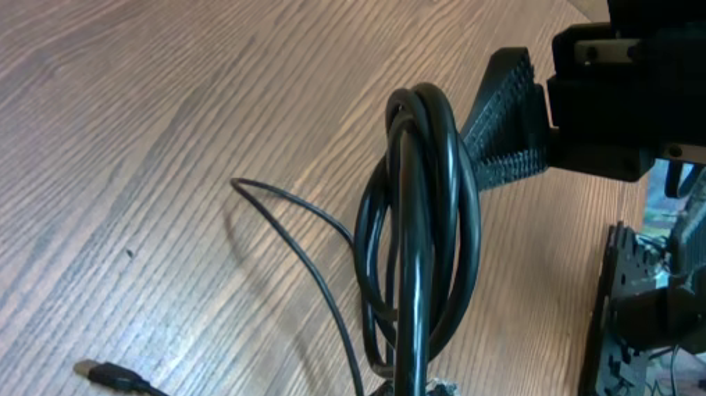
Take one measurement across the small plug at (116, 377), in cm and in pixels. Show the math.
Real span ≈ 4.6 cm
Edge pixels: (76, 364), (144, 387)
Span in pixels = √((144 − 76)² + (387 − 364)²) = 72 px
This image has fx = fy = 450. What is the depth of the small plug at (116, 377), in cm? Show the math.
Depth = focal length × real span ÷ span in pixels = 450 × 4.6 ÷ 72 = 28.8 cm
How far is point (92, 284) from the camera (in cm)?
32.0
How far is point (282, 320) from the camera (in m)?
0.373
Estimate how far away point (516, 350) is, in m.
0.472
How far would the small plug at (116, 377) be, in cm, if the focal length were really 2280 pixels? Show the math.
Depth = focal length × real span ÷ span in pixels = 2280 × 4.6 ÷ 72 = 145.7 cm
